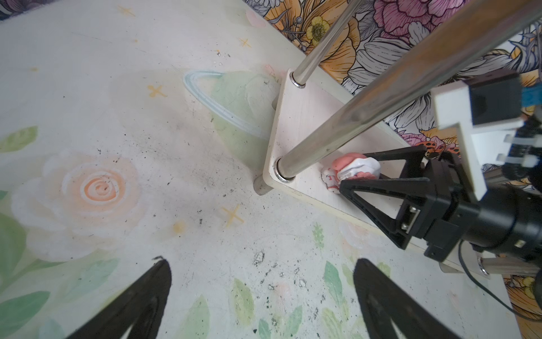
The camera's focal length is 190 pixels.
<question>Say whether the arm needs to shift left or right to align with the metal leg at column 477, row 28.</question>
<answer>It's right for the metal leg at column 477, row 28.</answer>
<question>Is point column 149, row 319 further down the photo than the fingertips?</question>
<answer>Yes.</answer>
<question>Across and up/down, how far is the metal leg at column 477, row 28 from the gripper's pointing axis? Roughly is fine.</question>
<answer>Shift 10 cm right and 10 cm up.</answer>
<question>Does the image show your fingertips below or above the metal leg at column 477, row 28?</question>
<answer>The fingertips appear below the metal leg at column 477, row 28 in the image.</answer>
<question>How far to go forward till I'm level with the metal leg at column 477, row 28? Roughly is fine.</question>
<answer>I'd say 4 cm.</answer>
